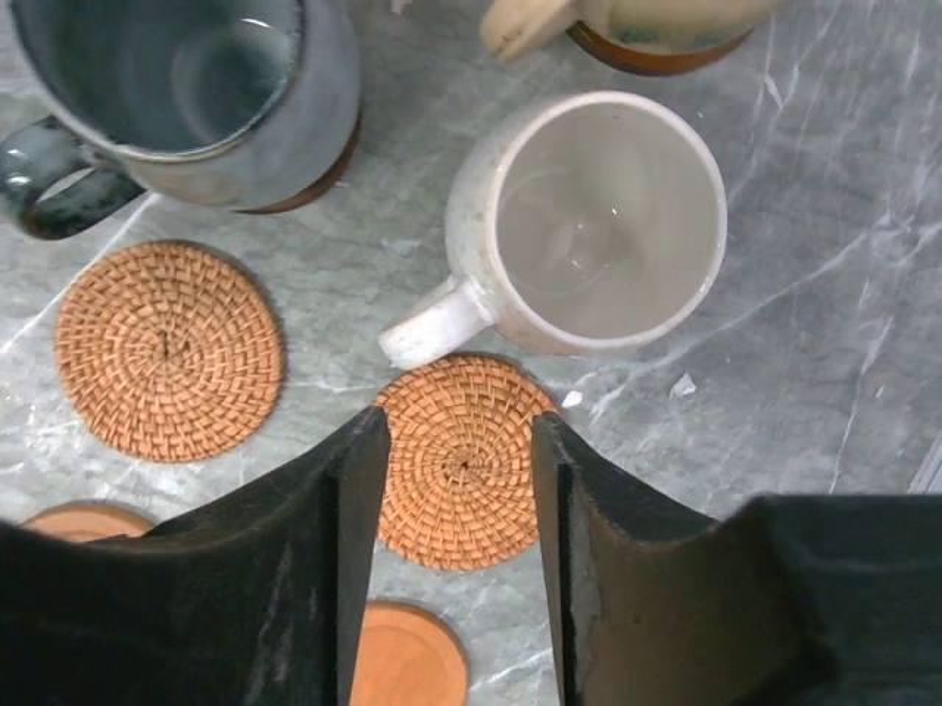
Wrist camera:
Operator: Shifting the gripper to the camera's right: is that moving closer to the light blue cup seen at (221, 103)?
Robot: no
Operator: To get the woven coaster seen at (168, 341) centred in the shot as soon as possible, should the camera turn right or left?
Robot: left
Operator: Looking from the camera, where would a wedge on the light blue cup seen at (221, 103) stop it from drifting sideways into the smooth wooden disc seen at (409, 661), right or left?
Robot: right
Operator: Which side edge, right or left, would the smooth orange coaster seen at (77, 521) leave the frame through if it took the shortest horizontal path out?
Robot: left
